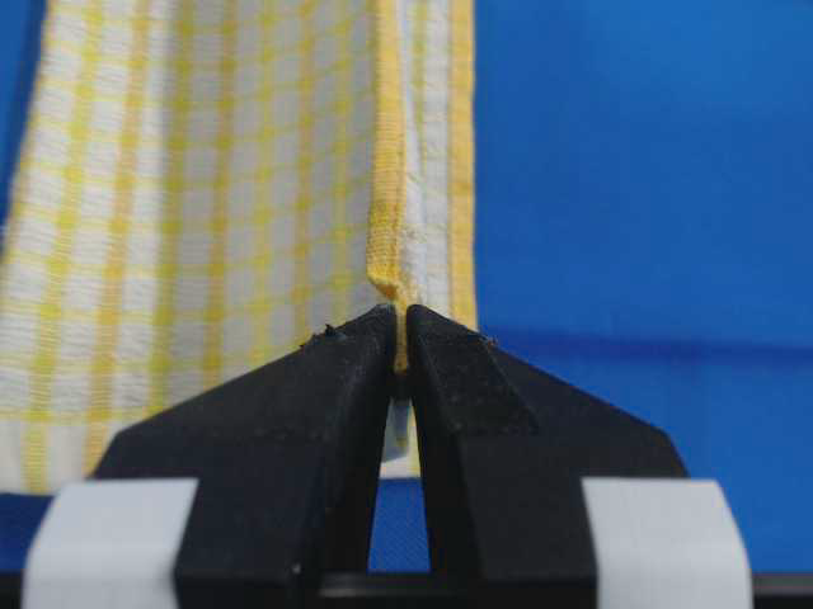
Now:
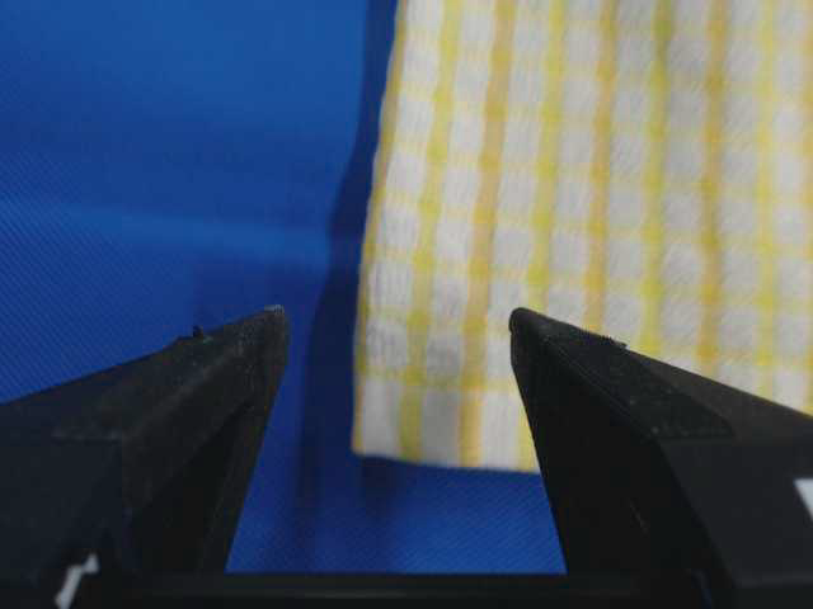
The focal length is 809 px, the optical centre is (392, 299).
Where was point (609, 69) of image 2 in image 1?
[226, 150]
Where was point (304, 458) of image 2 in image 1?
out of view
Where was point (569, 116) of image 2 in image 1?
[191, 188]
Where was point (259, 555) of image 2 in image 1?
out of view
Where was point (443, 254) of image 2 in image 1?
[70, 305]
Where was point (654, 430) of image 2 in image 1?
on the gripper
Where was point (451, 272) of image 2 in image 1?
[78, 320]
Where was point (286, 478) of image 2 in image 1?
out of view
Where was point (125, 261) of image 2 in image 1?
out of view
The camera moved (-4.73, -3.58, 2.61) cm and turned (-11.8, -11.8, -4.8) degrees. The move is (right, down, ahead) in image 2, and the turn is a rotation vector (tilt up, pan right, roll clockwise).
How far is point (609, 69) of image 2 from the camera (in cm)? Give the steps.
Match in image 1: (226, 150)
Lens distortion: small
Without the rotation = (226, 150) rotated by (11.8, 11.8, 4.8) degrees = (411, -34)
Shift in x = 411 - 609 = -198 px
Pixels from centre = 411 - 392 = 19 px
Depth = (focal length × move right - pixels from centre × move ahead) / shift = (809 × (-4.73) - 19 × 2.61) / (-198) = (-3826.57 - 49.59) / (-198) = -3876.16 / (-198) = 19.6 cm
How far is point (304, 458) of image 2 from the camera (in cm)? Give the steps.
Match in image 1: out of view, so can't triangulate
Depth ≈ 18.4 cm
